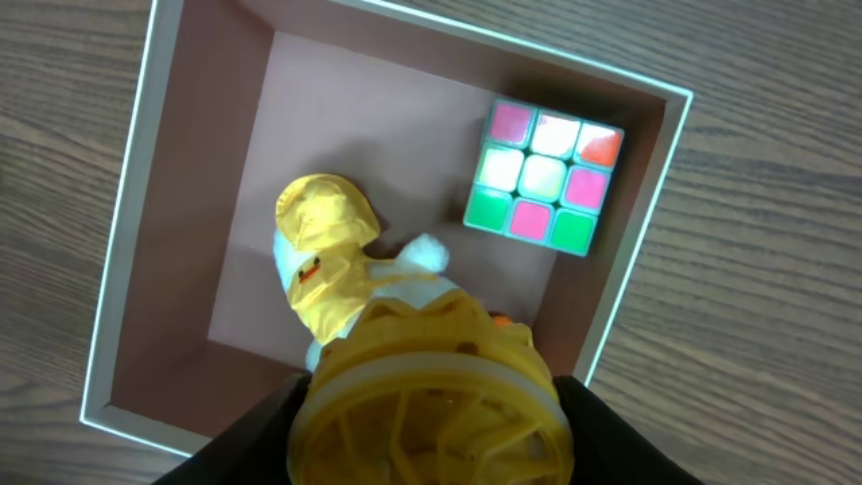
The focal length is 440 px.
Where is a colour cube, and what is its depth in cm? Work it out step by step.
Pixel: (548, 150)
Opposite edges: (525, 240), (559, 113)
Size in the image = √((559 − 525)² + (240 − 113)²) = 131 px
True size ≈ 5.6 cm
Distance = focal length × true size / size in the image = 440 × 5.6 / 131 = 18.8 cm
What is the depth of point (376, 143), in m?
0.246
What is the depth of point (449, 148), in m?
0.244
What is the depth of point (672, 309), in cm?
24.9
